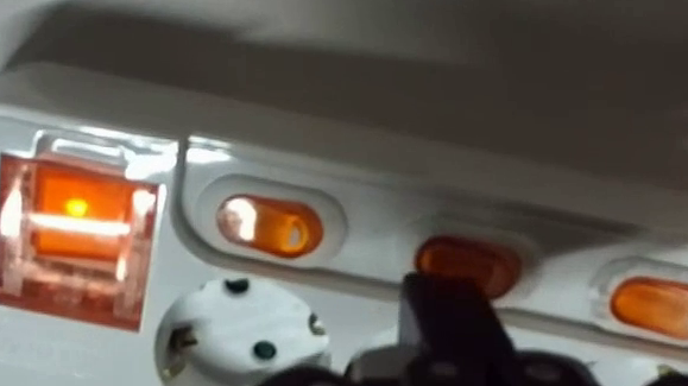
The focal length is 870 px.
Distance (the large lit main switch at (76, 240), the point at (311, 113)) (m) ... 0.063
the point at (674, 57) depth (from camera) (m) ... 0.202
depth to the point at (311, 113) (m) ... 0.207
